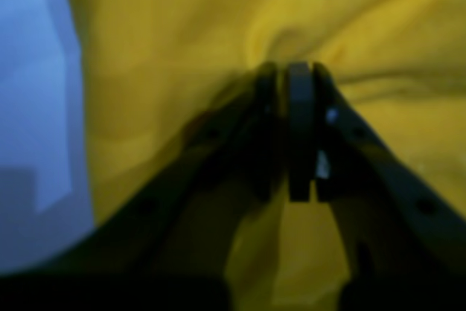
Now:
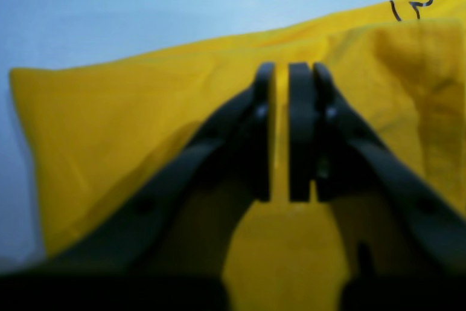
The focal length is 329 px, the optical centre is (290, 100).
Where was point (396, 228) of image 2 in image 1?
on the gripper
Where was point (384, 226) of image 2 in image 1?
on the gripper
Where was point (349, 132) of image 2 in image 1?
on the gripper
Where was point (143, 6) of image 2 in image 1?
out of view
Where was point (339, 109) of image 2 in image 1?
on the gripper
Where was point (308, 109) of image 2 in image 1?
on the gripper
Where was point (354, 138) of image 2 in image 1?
on the gripper
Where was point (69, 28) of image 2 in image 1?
out of view
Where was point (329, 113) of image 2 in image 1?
on the gripper
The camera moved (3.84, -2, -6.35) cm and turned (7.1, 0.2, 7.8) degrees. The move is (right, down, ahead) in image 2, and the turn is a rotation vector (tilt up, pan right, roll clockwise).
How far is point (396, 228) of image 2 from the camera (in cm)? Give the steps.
Same point in image 1: it moves with the camera, so can't triangulate
Estimated depth ≈ 6.2 cm
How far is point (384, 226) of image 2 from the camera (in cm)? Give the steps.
Same point in image 1: it moves with the camera, so can't triangulate
Estimated depth ≈ 6.8 cm
